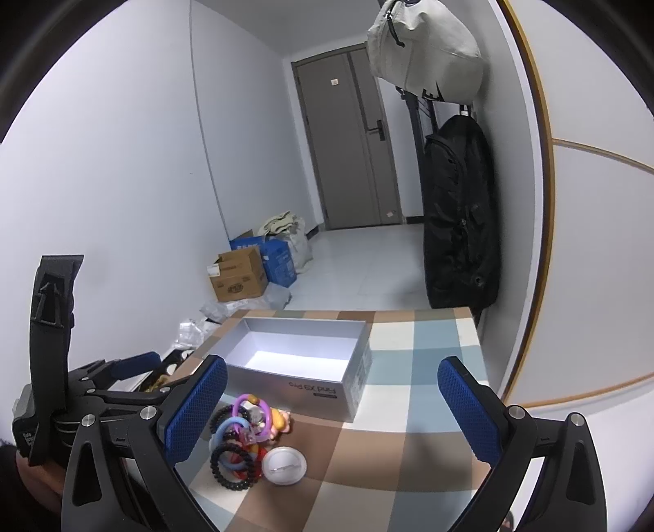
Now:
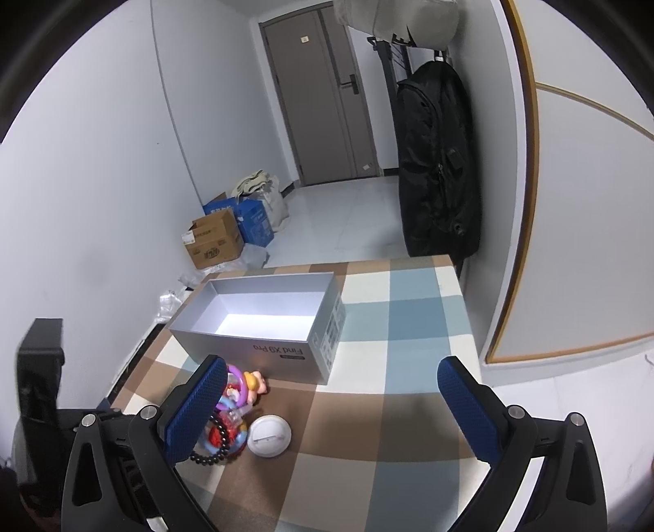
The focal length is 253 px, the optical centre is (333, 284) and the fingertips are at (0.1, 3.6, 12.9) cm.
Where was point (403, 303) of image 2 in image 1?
[426, 352]
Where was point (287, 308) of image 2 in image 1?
[319, 351]
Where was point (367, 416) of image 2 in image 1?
[389, 451]
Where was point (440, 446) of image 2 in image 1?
[454, 478]
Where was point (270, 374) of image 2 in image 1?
[300, 410]
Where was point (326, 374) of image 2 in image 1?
[353, 413]
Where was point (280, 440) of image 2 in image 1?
[296, 470]
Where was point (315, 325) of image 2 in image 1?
[348, 368]
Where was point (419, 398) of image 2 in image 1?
[437, 437]
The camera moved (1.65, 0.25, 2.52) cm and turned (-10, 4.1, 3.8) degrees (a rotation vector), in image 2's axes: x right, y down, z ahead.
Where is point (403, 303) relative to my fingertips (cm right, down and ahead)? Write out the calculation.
Same point in image 1: (426, 352)
Lens distortion: small
With the camera's turn undone = (426, 352) rotated by (10, -4.1, -3.8) degrees = (406, 300)
Parallax in x = 406 - 403 = 3 px, too small to triangulate
Depth by eye ~ 29.2 cm
Right of the camera ~ 8.3 cm
Down from the camera ~ 2.3 cm
From the fingertips = (right, down, depth) - fingertips = (8.3, 2.3, 29.2) - (0.1, 3.6, 12.9) = (8.2, -1.3, 16.3) cm
If I closed now, would that point be between the fingertips? no
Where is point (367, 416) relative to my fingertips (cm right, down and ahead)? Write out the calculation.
Same point in image 1: (389, 451)
Lens distortion: too large to triangulate
Depth by eye ~ 19.1 cm
Right of the camera ~ 2.9 cm
Down from the camera ~ 11.1 cm
From the fingertips = (right, down, depth) - fingertips = (2.9, 11.1, 19.1) - (0.1, 3.6, 12.9) = (2.8, 7.5, 6.2) cm
If I closed now, would that point be between the fingertips? no
